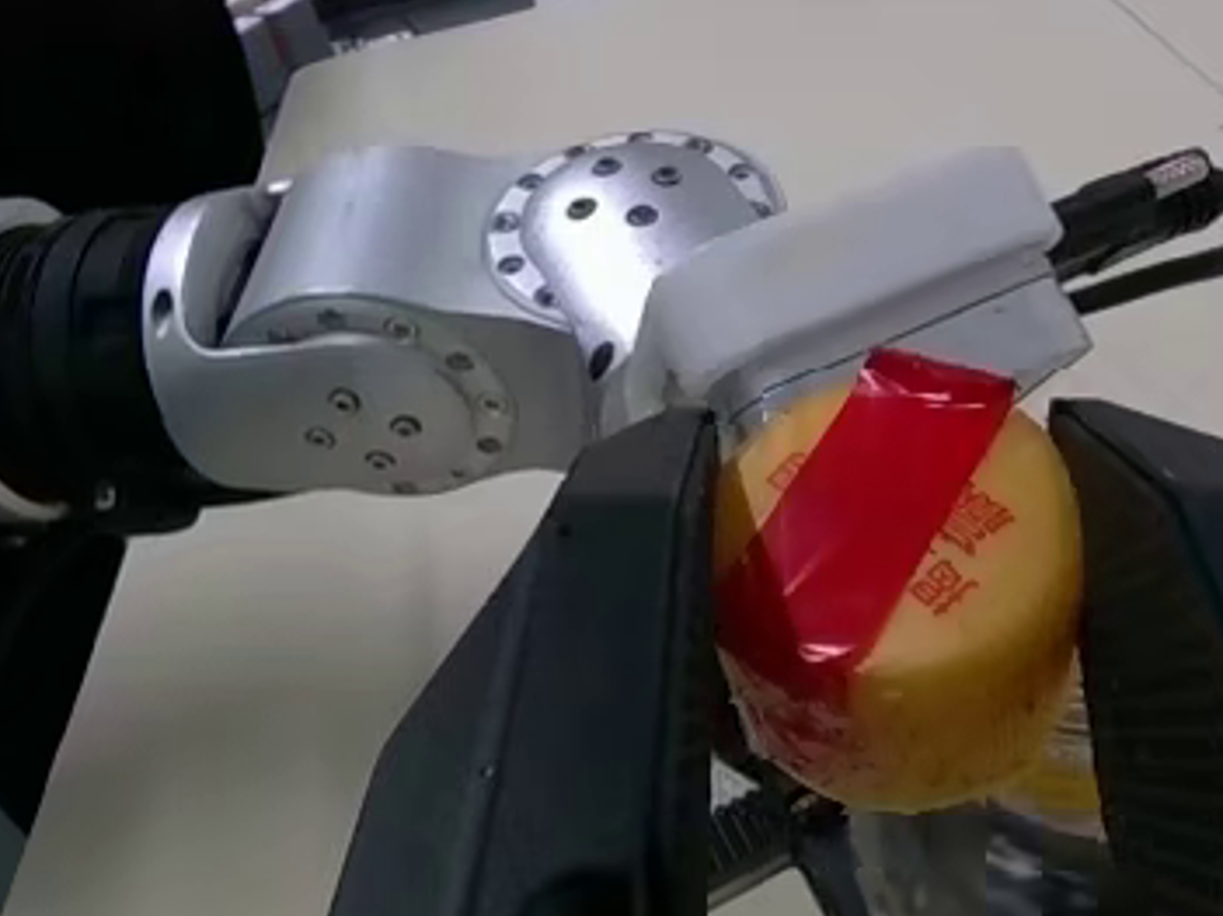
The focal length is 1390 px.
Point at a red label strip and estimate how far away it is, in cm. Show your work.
Location: (806, 600)
Endpoints: (762, 672), (943, 363)
Apparent size = sqrt((943 - 762)^2 + (672 - 363)^2) = 358 px
True size: about 2.4 cm
Depth = focal length * true size / apparent size = 1390 * 2.4 / 358 = 9.3 cm
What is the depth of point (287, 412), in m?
0.243
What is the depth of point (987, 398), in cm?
9.2
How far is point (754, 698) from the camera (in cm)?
8.9
